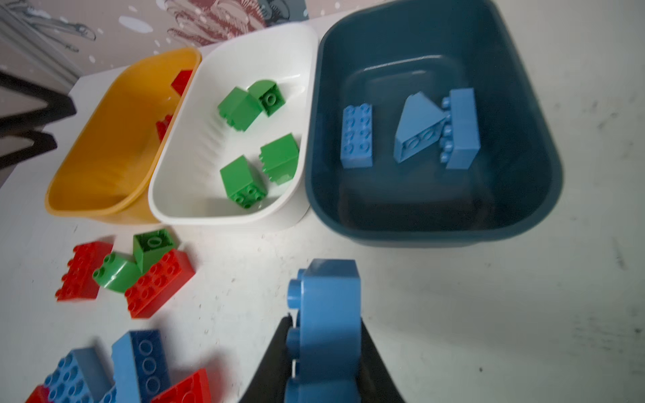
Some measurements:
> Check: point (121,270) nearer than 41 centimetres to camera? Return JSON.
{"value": true}
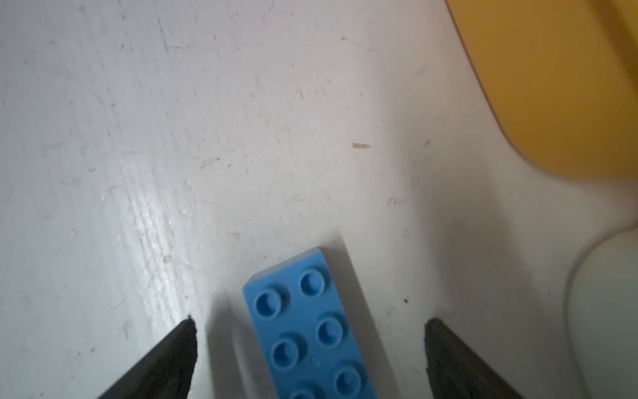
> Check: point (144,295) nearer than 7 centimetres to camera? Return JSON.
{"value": false}
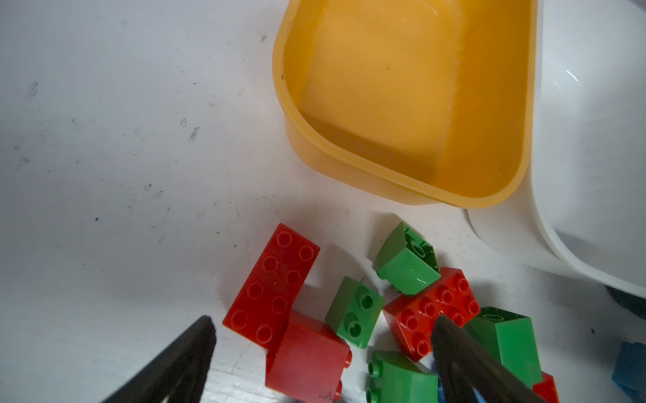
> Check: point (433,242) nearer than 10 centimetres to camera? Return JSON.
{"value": false}
